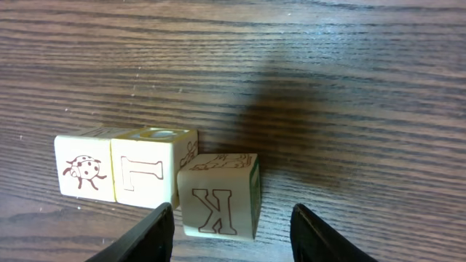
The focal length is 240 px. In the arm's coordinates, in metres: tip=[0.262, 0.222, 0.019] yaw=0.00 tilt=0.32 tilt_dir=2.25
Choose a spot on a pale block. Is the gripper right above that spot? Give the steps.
Pale block: at (83, 156)
Where the gripper would land: (230, 216)
Gap right in the picture ≈ -0.067 m
Gap up in the picture ≈ 0.020 m
Picture right, in the arm's axes = (cos(yaw), sin(yaw)) = (cos(0.00), sin(0.00)) = (1.000, 0.000)
Picture up, in the arm's axes = (-sin(yaw), cos(yaw)) = (0.000, 1.000)
Move = gap right × picture right + gap up × picture up = -0.067 × (1.000, 0.000) + 0.020 × (0.000, 1.000) = (-0.067, 0.020) m
New position = tip + move = (0.262, 0.222) + (-0.067, 0.020) = (0.195, 0.242) m
Distance to move = √((-0.067)² + 0.020²) = 0.070 m
Lined up (within 0.02 m)? 0.070 ≥ 0.02, so no
